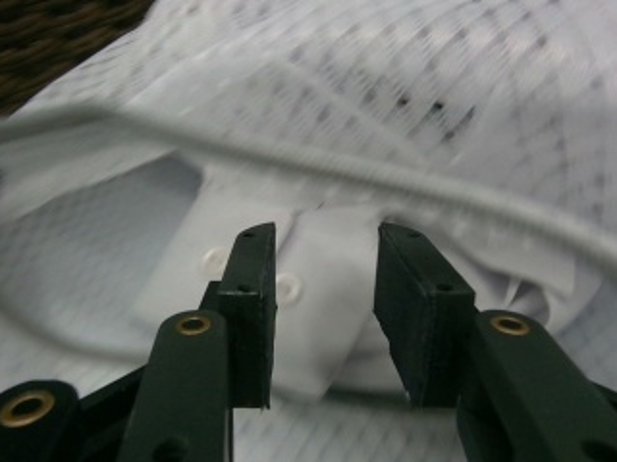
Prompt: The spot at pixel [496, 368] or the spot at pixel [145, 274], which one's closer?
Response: spot at pixel [496, 368]

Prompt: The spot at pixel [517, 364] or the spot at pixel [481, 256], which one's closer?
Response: spot at pixel [517, 364]

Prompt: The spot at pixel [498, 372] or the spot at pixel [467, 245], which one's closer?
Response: spot at pixel [498, 372]

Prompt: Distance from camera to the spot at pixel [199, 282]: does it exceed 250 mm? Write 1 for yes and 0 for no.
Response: 0

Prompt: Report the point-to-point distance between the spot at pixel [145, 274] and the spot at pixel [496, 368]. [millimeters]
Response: 123

